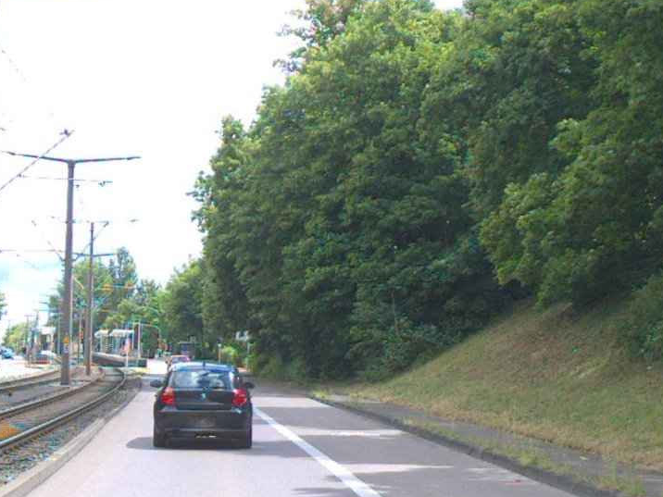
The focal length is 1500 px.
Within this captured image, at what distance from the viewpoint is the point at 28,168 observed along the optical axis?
39985mm

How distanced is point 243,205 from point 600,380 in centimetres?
4265

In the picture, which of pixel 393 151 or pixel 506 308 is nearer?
pixel 506 308

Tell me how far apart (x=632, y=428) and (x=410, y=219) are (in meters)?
38.1

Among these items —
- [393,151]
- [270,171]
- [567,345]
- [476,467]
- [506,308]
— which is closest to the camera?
[476,467]

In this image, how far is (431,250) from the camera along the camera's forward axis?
197 ft

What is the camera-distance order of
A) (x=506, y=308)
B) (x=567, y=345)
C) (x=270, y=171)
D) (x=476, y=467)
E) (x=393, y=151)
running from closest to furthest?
(x=476, y=467)
(x=567, y=345)
(x=506, y=308)
(x=393, y=151)
(x=270, y=171)

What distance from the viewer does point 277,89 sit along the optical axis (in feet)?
231

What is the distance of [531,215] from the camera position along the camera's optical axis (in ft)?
102

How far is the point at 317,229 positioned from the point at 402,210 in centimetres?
562

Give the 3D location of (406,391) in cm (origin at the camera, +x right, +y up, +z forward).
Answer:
(244, -444, 4844)

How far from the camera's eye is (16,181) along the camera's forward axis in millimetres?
39925

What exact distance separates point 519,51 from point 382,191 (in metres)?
25.9

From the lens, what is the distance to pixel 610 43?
95.4 ft

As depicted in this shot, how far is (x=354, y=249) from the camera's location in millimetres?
64363

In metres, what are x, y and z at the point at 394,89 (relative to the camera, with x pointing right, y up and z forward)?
(2.75, 6.61, 66.13)

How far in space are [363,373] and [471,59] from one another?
2472 centimetres

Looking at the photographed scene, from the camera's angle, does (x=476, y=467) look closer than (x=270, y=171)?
Yes

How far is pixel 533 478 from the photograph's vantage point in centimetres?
1972

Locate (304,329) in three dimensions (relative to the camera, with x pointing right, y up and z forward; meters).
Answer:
(-1.41, -3.98, 76.32)

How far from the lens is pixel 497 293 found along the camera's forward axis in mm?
59882

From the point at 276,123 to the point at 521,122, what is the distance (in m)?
33.9

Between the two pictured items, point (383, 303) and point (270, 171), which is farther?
point (270, 171)
